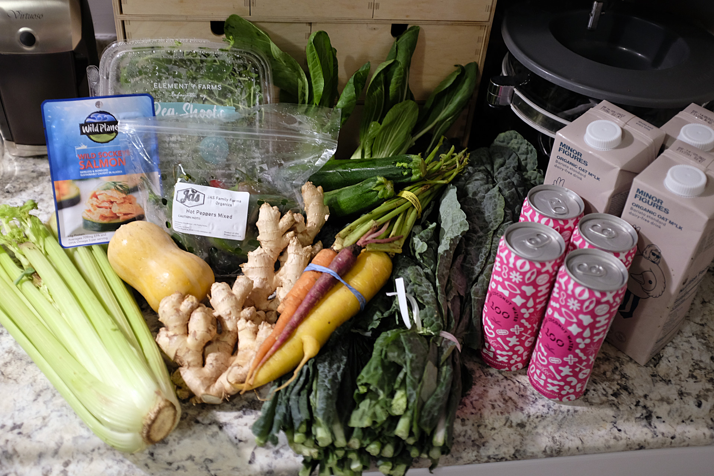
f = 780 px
What's the straight distance from the wild planet salmon package @ (92, 166) over to the clear plastic bag @ (230, 166)?
A. 214 millimeters
B. 451 millimeters
C. 311 millimeters
D. 147 millimeters
D
Would you say the clear plastic bag @ (230, 166) is wider than 500 millimeters?
A. Yes
B. No
B
how wide is the wild planet salmon package @ (92, 166), more than 60 millimeters?
A. Yes
B. No
A
From this vantage point, how far off is the wild planet salmon package @ (92, 166)?
A. 1799 millimeters
B. 845 millimeters
B
Need depth of the yellow carrot @ (326, 318) from the camera.
A. 437 millimeters
B. 774 millimeters
B
Length of the pea shoots container @ (186, 76)?
A. 114 millimeters
B. 65 millimeters
C. 201 millimeters
C
I'd like the real length of the yellow carrot @ (326, 318), please.
A. 136 millimeters
B. 193 millimeters
B
